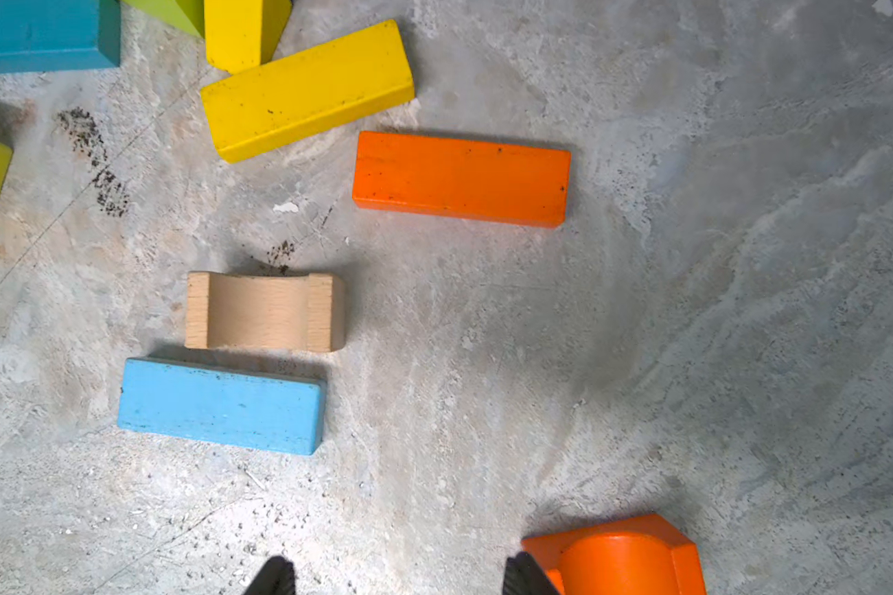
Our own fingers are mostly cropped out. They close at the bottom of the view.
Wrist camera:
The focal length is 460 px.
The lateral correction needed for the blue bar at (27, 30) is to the left.
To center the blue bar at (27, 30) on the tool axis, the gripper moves 163 millimeters to the left and 103 millimeters up.
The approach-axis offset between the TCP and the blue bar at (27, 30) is 176 millimeters.
